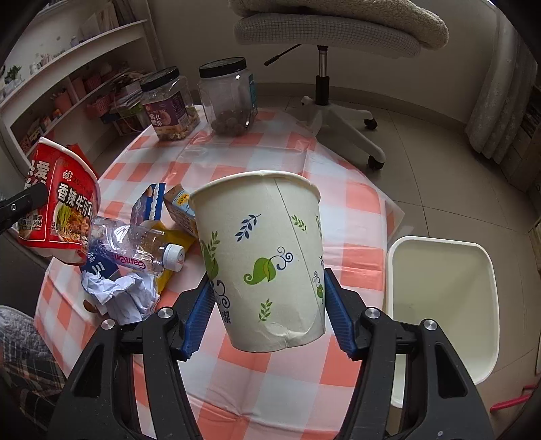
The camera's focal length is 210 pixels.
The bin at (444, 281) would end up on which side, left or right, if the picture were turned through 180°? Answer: left
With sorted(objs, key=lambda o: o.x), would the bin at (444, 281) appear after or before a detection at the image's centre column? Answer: after
